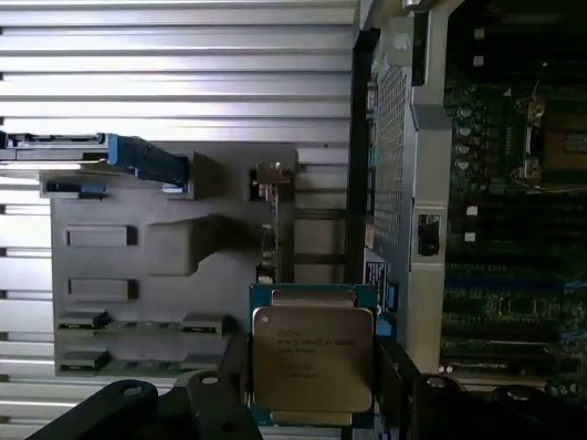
Looking at point (517,401) and the grey parts holder at (148,253), what sits nearer the lens is point (517,401).
Taking depth into account, the grey parts holder at (148,253) and point (182,251) are two centimetres apart.
Measured point to point, point (124,410) and the empty cpu socket at (577,142) are thirty-nine centimetres apart.
distance from point (546,181) to point (517,401) is roughly thirty-one centimetres
